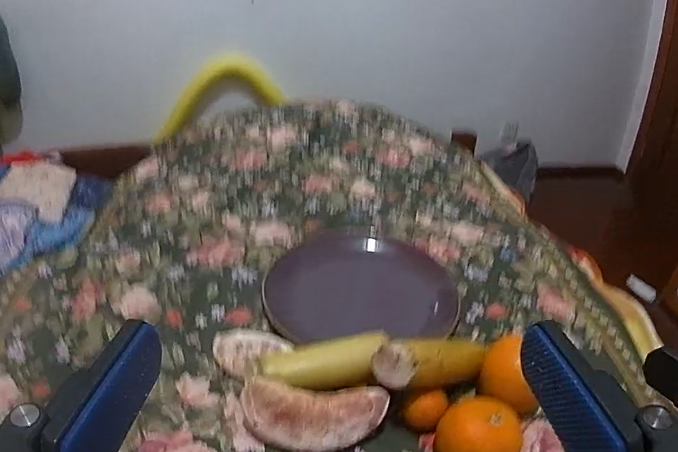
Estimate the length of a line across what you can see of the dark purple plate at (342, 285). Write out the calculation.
Actual size ~ 19.6 cm
Opposite edges: (262, 289), (453, 281)
Size in the image = sqrt((453 - 262)**2 + (289 - 281)**2) = 191 px
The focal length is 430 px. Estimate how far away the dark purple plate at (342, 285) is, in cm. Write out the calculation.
Depth = focal length * actual size / size in the image = 430 * 19.6 / 191 = 44.1 cm
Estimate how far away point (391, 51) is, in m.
1.625
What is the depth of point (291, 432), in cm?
26.5
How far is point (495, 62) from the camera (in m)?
1.736
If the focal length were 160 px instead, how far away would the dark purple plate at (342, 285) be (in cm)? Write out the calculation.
Depth = focal length * actual size / size in the image = 160 * 19.6 / 191 = 16.4 cm
